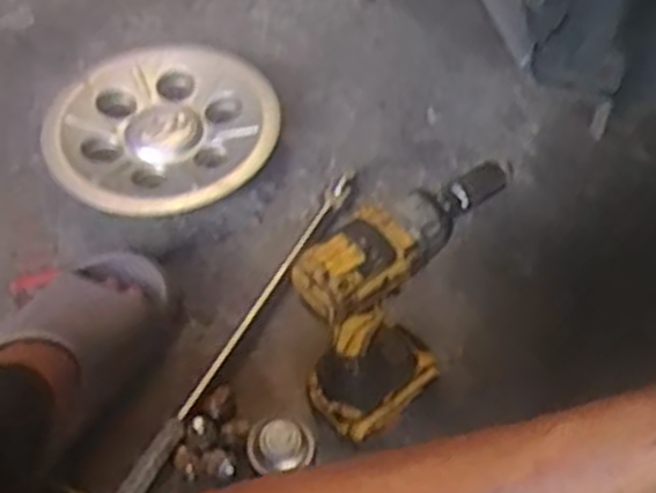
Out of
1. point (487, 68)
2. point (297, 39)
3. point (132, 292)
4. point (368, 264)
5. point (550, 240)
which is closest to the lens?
point (368, 264)

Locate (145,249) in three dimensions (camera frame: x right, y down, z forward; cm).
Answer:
(-18.4, 0.3, 92.5)

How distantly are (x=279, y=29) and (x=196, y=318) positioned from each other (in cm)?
48.3

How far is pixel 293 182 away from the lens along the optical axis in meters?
0.99

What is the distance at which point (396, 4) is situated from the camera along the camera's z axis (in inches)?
48.95

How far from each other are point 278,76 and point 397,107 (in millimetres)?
146

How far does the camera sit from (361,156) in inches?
40.93

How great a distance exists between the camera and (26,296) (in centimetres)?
87.7

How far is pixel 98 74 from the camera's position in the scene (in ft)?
3.46

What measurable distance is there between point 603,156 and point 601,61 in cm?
47.4

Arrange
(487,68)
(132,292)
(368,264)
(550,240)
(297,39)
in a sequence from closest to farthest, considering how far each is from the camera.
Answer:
(368,264)
(132,292)
(550,240)
(487,68)
(297,39)

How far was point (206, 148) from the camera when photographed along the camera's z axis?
1019mm

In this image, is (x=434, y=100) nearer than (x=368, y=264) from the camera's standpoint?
No

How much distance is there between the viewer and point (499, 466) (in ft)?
1.05

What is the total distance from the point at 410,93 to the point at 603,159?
24.2cm

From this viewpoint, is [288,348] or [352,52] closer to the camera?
[288,348]

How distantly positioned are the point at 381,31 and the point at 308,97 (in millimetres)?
192

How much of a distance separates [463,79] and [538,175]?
0.16 m

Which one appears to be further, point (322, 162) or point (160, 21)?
point (160, 21)

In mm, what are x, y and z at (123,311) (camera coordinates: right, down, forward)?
(-196, 62, 878)

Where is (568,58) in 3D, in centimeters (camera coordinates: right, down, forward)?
(16.1, -12.6, 60.1)

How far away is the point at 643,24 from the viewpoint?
65.4 centimetres

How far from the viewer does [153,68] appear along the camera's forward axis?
1.09 metres
